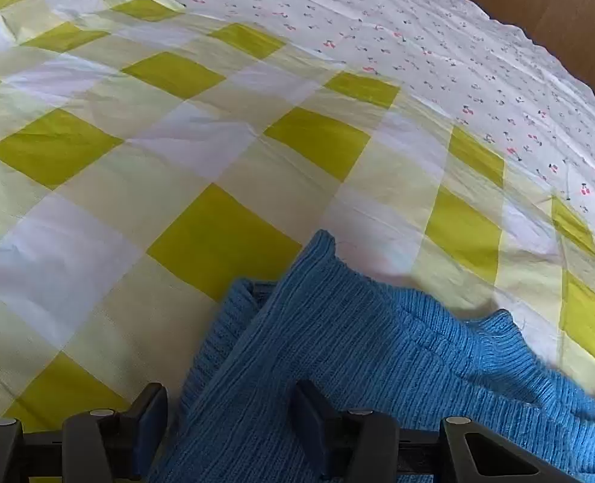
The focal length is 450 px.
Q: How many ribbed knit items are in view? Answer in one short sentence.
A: There is one ribbed knit item.
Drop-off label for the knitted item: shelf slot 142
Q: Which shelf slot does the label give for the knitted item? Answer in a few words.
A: Shelf slot 142
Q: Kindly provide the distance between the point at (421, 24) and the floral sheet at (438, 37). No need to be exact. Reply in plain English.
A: 3 cm
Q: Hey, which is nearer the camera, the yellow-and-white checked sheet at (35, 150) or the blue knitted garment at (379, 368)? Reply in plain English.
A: Should be the blue knitted garment.
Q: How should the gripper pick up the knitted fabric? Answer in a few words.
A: Pinch a raised fold gently.
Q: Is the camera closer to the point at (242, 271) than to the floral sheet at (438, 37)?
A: Yes
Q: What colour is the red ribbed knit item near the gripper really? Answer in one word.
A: Blue
